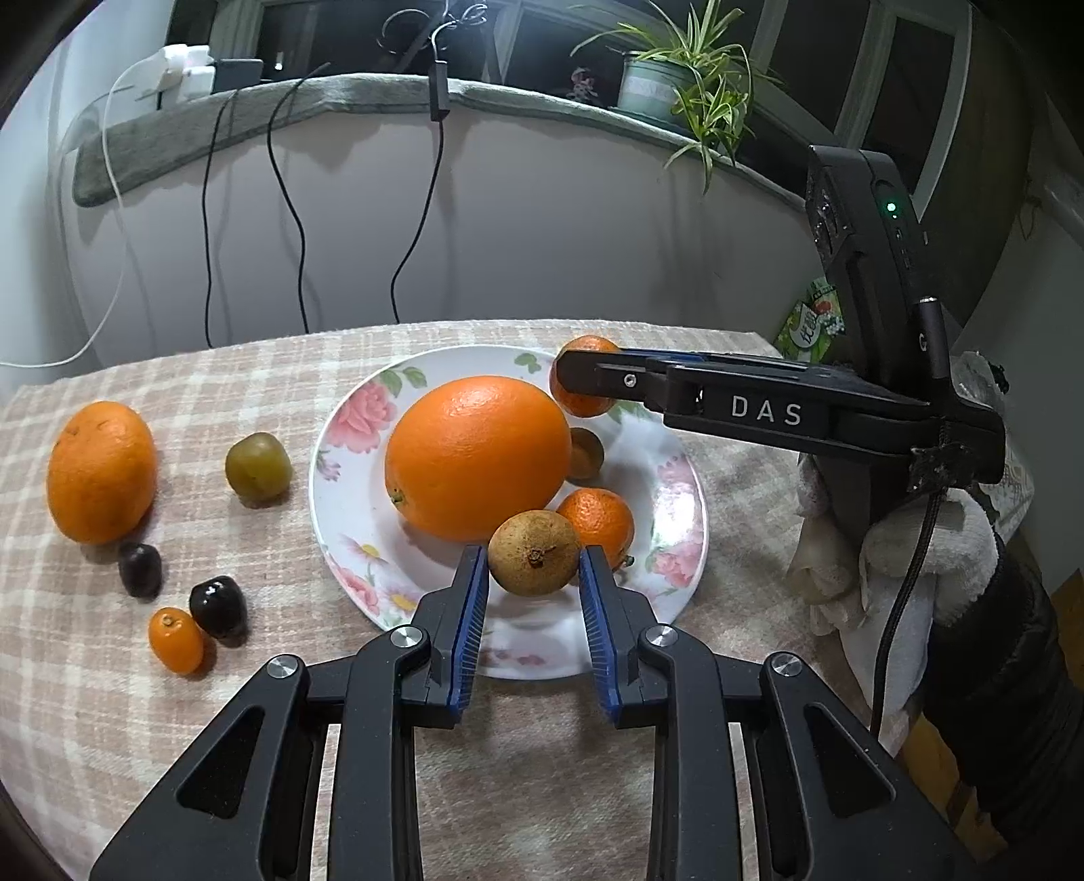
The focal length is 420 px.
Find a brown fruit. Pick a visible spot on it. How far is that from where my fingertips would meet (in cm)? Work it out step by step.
Where the fingertips would meet: at (533, 559), depth ~ 13.1 cm
Brown fruit: at (532, 549), depth ~ 11.3 cm
Ahead = object depth - fingertip depth = 11.3 - 13.1 = -1.8 cm
Right of the fingertips ~ 0.0 cm
Down from the fingertips ~ -0.8 cm
Straight-line distance = sqrt(ahead**2 + right**2 + down**2) = sqrt((-1.8)**2 + 0.0**2 + (-0.8)**2) = 2.0 cm
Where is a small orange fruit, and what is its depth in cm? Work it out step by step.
Location: (600, 515)
Opposite edges: (572, 492), (628, 548)
Size in pixels = sqrt((628 - 572)**2 + (548 - 492)**2) = 79 px
Physical size ~ 3.3 cm
Depth = focal length * physical size / size in pixels = 420 * 3.3 / 79 = 17.5 cm
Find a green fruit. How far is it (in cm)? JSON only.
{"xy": [257, 463], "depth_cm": 15.6}
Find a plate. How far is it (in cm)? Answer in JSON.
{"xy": [381, 561], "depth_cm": 14.3}
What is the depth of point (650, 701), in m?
0.065
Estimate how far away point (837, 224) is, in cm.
9.5
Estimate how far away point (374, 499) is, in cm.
16.6
